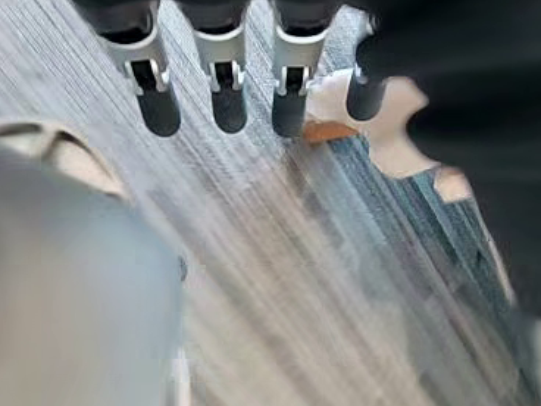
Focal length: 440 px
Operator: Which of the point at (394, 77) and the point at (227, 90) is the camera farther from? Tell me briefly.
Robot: Looks like the point at (227, 90).
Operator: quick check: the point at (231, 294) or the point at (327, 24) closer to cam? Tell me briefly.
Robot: Looks like the point at (327, 24).
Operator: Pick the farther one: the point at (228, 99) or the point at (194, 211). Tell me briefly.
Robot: It's the point at (194, 211).
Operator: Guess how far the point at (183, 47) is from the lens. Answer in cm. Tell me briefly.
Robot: Somewhere near 58.1 cm.
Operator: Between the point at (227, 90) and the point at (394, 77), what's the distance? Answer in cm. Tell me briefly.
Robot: Around 10.9 cm, point to point.
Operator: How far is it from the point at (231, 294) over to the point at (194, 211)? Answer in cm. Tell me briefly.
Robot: roughly 13.2 cm
